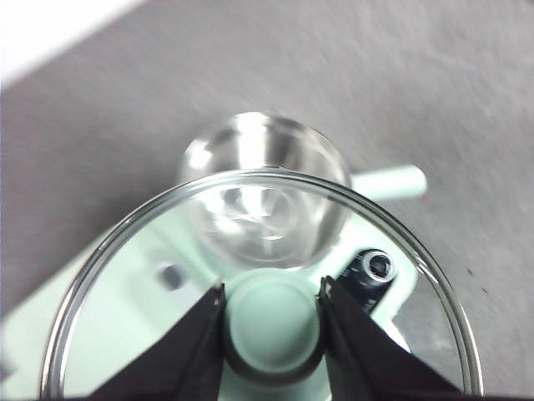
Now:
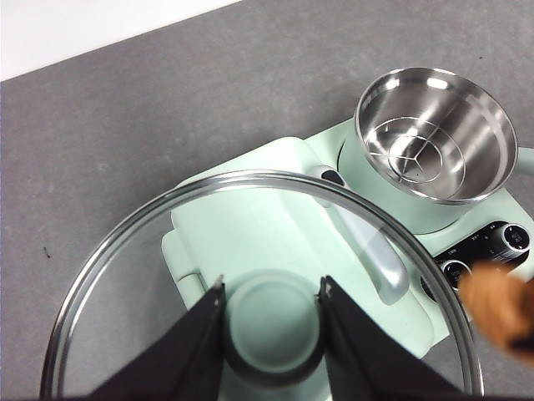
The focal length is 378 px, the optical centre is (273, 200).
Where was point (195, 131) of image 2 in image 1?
[32, 226]
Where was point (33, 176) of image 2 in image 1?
out of view
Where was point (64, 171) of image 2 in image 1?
out of view
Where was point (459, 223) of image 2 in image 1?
[327, 262]
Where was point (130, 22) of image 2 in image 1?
out of view
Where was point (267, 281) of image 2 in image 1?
moved
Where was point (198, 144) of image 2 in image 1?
[39, 240]
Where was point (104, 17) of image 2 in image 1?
out of view
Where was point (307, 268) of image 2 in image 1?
hidden
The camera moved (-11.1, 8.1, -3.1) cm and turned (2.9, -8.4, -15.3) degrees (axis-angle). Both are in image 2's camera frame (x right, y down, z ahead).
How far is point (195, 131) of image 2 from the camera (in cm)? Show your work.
Match in image 1: (32, 226)
Lens distortion: small
Corrected for the turn = (32, 226) rotated by (-2.9, 8.4, 15.3) degrees = (102, 190)
Disparity in x = 102 - 195 = -93 px
Pixels from centre = 102 - 273 = -171 px
Depth = (focal length · move right - pixels from centre · move ahead) / disparity = (378 · (-11.1) - (-171) · (-3.1)) / (-93) = (-4195.8 - 530.1) / (-93) = -4725.9 / (-93) = 50.8 cm
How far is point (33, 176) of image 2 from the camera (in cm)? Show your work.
Match in image 1: out of view, so can't triangulate
Depth by eye ≈ 47.3 cm
